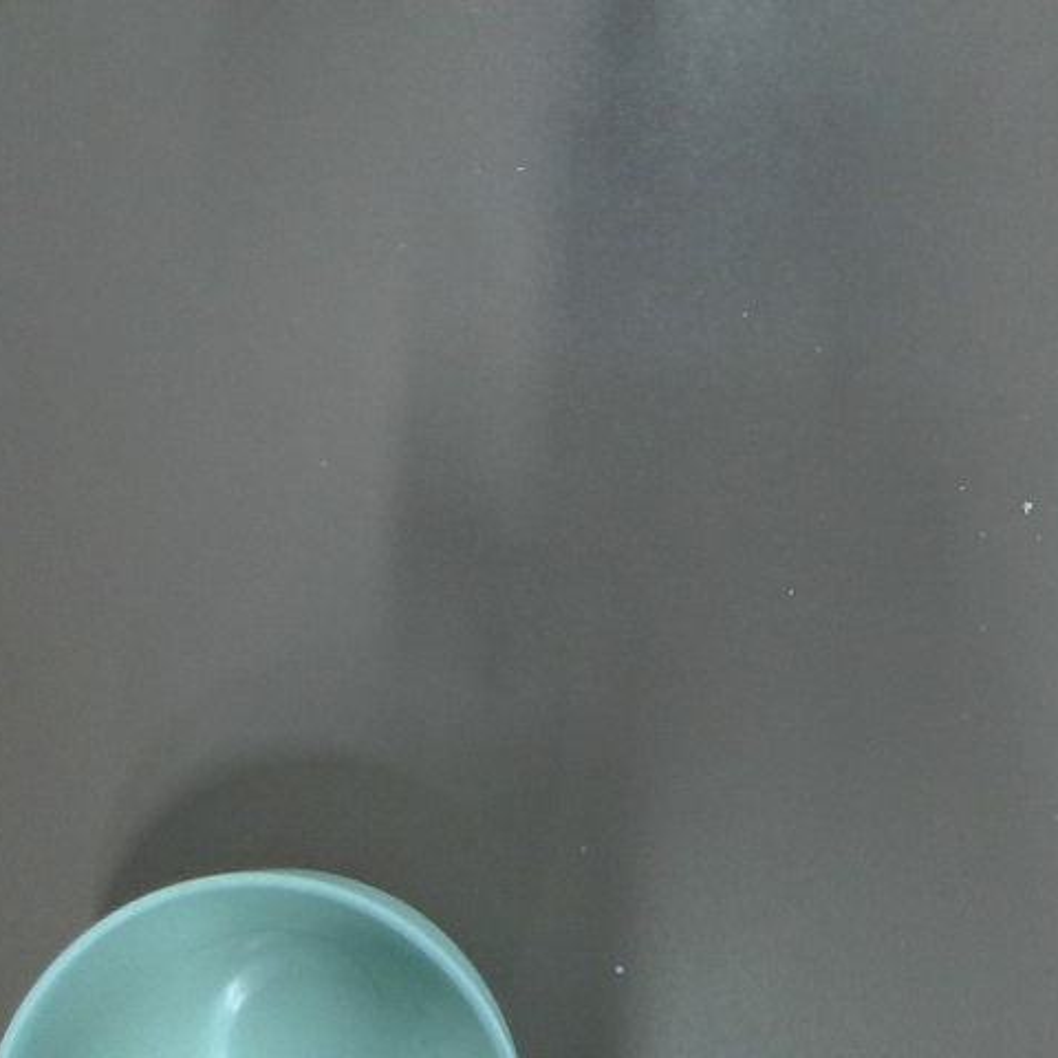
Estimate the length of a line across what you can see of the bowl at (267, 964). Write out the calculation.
Physical size ≈ 10.0 cm
Edges: (51, 964), (470, 964)
Apparent size = 470 - 51 = 419 px
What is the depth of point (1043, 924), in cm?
28.8
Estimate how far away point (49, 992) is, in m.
0.243
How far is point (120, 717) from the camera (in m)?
0.304
